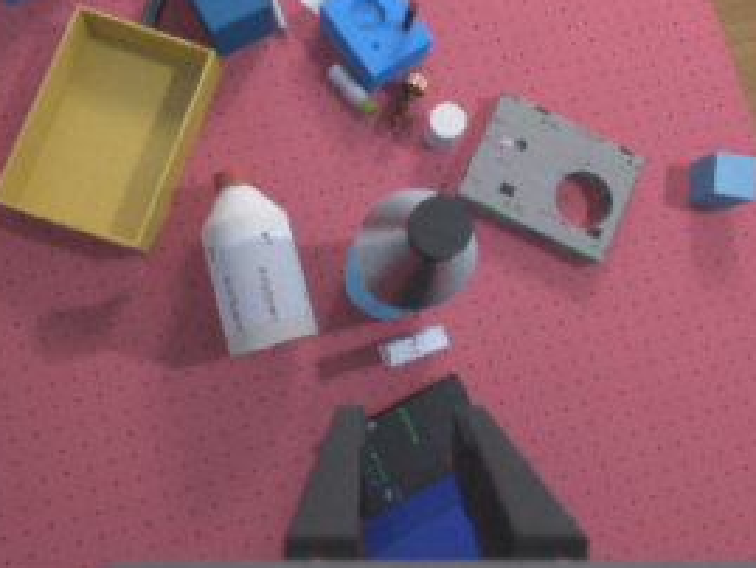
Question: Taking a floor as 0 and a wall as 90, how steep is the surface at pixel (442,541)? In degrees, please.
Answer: 9

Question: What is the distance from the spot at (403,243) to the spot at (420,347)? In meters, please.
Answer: 0.152

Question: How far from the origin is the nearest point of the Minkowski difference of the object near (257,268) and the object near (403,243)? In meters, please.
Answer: 0.030

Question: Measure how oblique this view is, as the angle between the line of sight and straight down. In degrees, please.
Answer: 8

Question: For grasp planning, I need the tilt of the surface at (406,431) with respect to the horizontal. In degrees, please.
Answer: 0

